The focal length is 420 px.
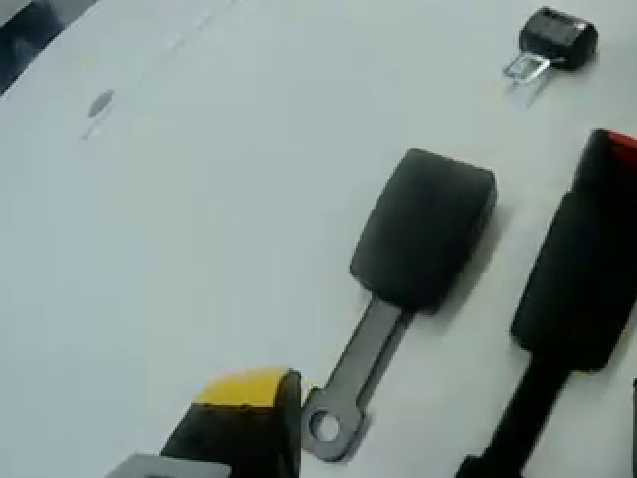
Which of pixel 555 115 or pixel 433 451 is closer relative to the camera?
pixel 433 451

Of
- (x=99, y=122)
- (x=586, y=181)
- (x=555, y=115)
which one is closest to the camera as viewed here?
(x=586, y=181)

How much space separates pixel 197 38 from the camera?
0.395 meters

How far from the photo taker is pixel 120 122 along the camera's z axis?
1.144 ft

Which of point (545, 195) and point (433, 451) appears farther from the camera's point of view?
point (545, 195)

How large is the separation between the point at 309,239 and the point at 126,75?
31.7 cm

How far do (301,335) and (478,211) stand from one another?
0.105 meters

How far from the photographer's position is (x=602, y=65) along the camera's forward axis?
0.227 m

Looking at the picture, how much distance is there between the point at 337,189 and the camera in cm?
24.1

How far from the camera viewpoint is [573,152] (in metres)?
0.204

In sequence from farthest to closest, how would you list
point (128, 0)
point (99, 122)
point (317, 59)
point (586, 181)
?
point (128, 0)
point (99, 122)
point (317, 59)
point (586, 181)

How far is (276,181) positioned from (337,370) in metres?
0.123

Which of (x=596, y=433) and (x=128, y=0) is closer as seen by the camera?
(x=596, y=433)

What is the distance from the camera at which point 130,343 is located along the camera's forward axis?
0.231 meters

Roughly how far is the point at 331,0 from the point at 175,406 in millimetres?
360

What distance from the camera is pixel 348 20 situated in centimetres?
33.2

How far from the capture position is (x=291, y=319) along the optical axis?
0.690 feet

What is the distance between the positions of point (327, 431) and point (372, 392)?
2.8 cm

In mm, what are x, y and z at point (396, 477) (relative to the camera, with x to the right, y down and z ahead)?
(24, 102, 157)

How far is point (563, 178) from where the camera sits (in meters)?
0.198

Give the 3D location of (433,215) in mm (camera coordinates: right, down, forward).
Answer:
(51, -10, 181)

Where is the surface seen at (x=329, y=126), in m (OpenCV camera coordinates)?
(0.006, -0.073, 0.269)

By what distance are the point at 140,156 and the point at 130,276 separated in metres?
0.105
